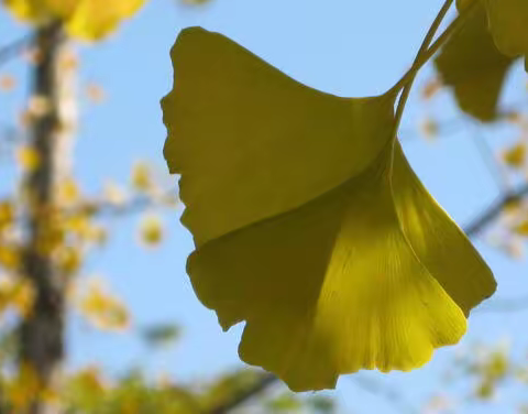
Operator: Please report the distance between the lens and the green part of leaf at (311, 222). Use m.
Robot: The estimated depth of the green part of leaf at (311, 222) from the camera is 0.223 m.
